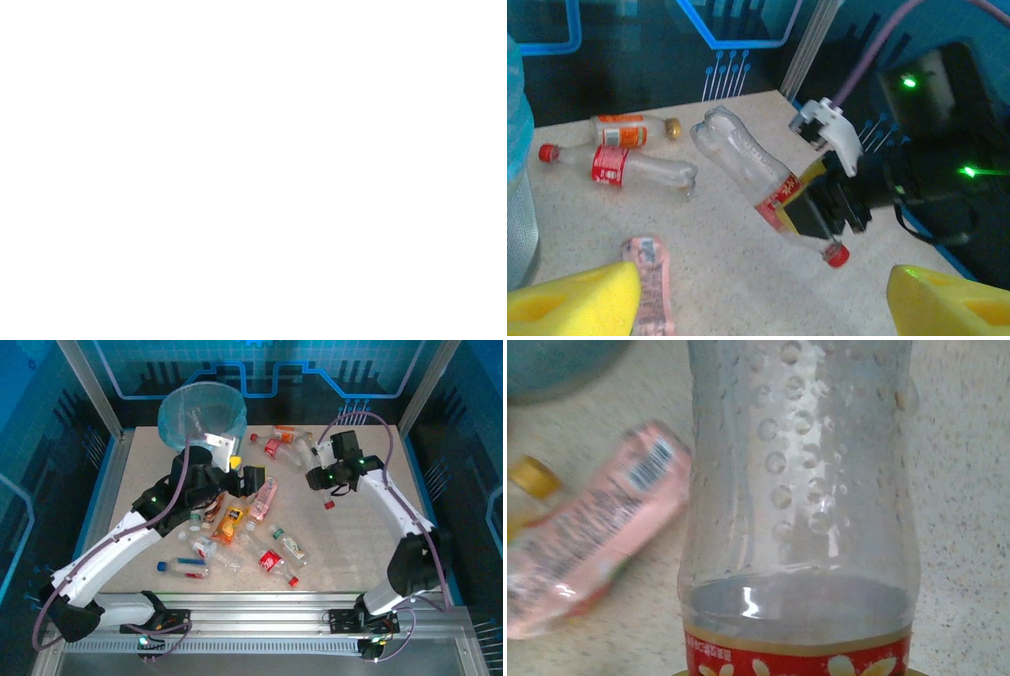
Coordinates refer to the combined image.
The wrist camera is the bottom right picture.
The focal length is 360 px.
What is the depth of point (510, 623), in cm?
22.1
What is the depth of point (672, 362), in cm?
31.1
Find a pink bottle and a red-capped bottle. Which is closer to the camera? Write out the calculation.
Pink bottle: at (590, 526), depth ~ 22.7 cm
Red-capped bottle: at (800, 516), depth ~ 6.6 cm
Comparison: 6.6 < 22.7
Closer: red-capped bottle
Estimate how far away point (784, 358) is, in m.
0.067
